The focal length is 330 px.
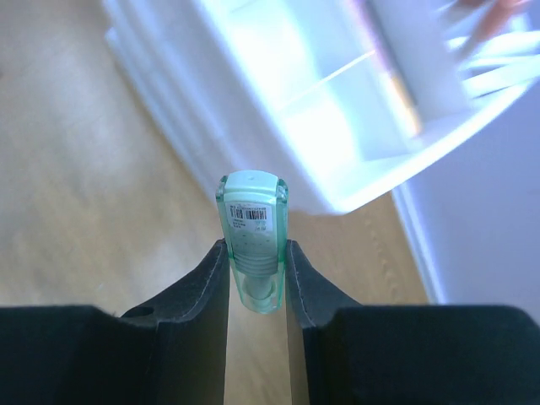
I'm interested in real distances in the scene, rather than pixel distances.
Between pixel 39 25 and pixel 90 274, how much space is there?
0.252 m

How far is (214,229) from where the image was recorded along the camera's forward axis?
39.2 cm

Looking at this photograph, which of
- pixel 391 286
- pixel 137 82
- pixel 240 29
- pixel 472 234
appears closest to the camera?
pixel 240 29

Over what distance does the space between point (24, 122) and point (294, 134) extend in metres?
0.286

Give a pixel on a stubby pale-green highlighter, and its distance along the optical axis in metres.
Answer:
[252,228], 0.124 metres

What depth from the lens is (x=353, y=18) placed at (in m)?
0.183

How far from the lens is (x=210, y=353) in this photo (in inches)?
3.35

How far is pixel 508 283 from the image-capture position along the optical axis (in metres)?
0.452

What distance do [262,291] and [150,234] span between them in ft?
0.814

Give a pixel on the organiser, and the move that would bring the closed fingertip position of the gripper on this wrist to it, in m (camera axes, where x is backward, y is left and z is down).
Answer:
(321,101), offset (-0.061, -0.037, -0.085)

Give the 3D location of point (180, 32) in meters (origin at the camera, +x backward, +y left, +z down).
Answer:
(-0.213, 0.059, -0.112)

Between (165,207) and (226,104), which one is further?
(165,207)

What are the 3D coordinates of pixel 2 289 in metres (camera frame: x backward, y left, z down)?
(-0.306, 0.252, 0.080)

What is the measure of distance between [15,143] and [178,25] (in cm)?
21.8

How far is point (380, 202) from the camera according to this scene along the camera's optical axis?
1.646 feet

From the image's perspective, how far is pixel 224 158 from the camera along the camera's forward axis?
284 millimetres

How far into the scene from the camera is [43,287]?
0.319 m

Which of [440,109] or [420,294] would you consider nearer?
[440,109]

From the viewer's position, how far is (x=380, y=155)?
0.213 metres
